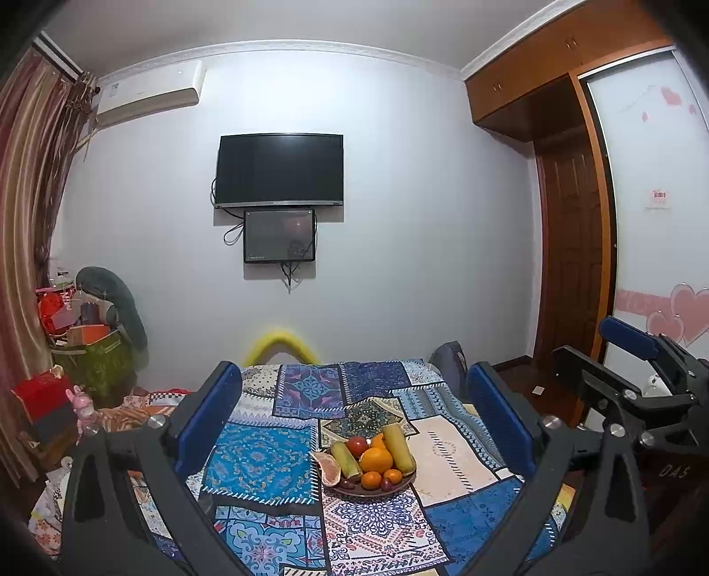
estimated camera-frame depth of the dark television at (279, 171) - 136.0 cm
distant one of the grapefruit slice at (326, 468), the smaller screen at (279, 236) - the smaller screen
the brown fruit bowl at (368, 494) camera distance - 37.0 cm
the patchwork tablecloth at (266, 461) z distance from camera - 45.3 cm
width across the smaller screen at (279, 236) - 37.9 cm
